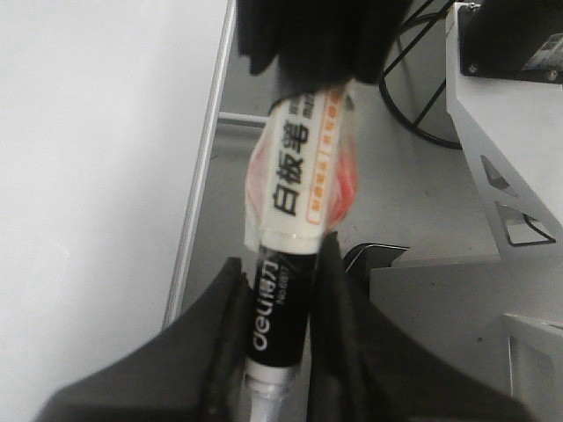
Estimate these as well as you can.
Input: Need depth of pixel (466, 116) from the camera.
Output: 401 mm
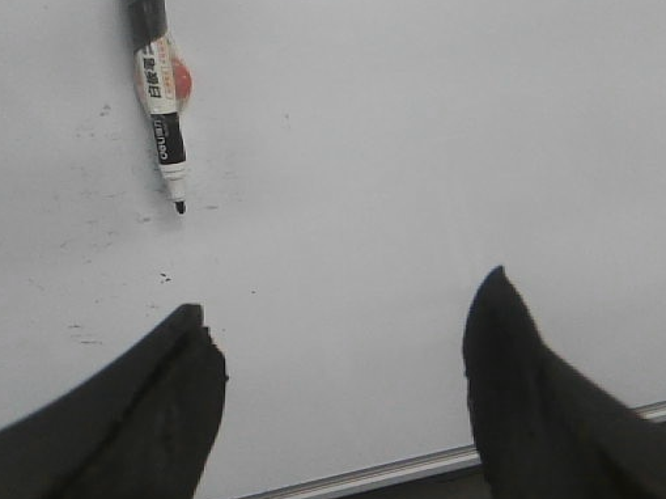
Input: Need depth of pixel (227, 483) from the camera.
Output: 458 mm
